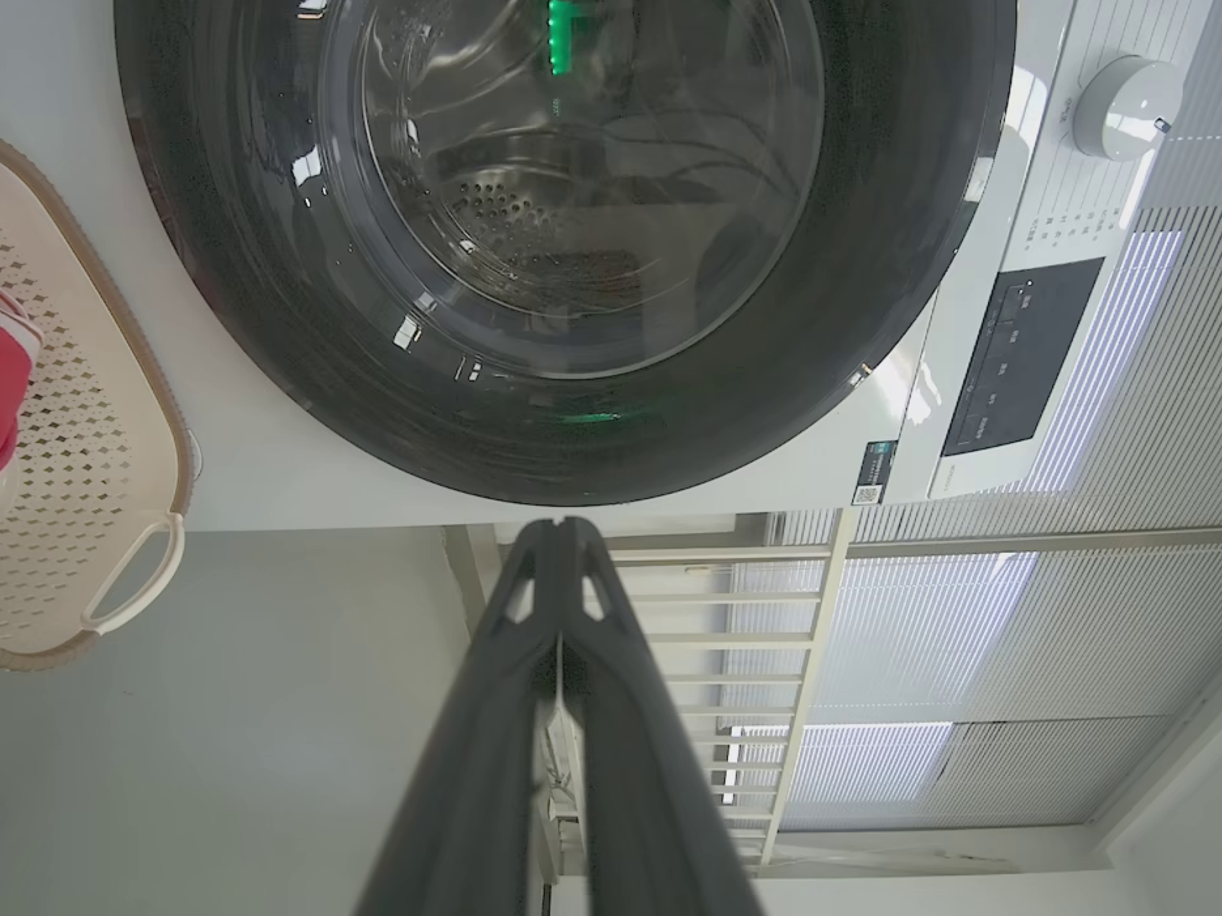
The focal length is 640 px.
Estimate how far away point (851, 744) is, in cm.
268.9
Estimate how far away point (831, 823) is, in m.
3.160
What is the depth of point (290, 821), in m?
0.925
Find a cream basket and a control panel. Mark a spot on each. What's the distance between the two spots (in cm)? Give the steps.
Cream basket: pixel (99, 408), depth ≈ 50.3 cm
Control panel: pixel (1013, 354), depth ≈ 47.5 cm
Difference across the image ≈ 71.6 cm
Depth difference = 50.3 - 47.5 = 2.8 cm
Straight-line distance = √(difference across the image² + depth difference²) = √(71.6² + 2.8²) = 71.7 cm
